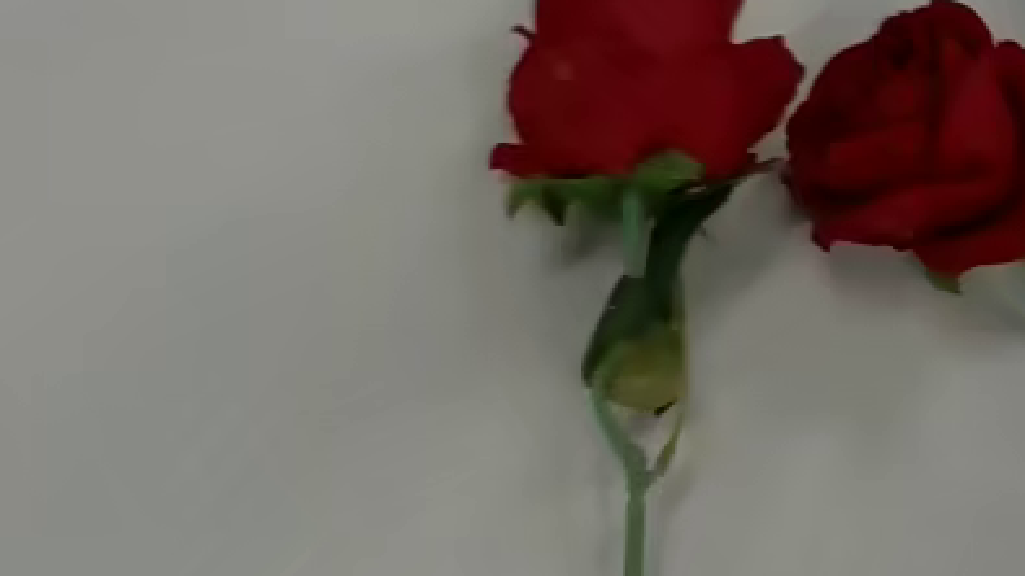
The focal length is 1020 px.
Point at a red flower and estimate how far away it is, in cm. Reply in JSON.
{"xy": [948, 144], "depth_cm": 28.1}
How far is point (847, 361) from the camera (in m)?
0.331
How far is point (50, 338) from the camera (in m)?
0.287
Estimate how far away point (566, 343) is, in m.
0.315
